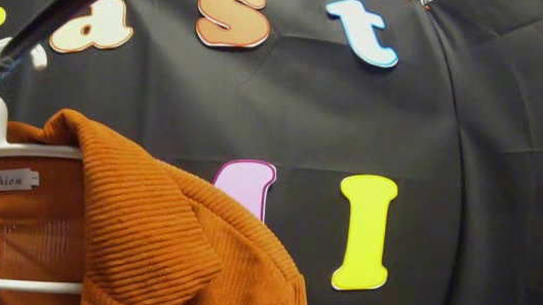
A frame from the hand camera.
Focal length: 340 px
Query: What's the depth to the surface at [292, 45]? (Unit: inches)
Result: 32.4in
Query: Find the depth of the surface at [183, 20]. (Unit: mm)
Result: 778mm
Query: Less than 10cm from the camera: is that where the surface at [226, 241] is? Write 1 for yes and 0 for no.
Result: 0
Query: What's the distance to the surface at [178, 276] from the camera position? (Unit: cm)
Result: 13.6cm
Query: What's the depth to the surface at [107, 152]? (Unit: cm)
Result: 14.5cm
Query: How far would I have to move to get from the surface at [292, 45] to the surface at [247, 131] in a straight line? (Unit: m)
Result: 0.308m
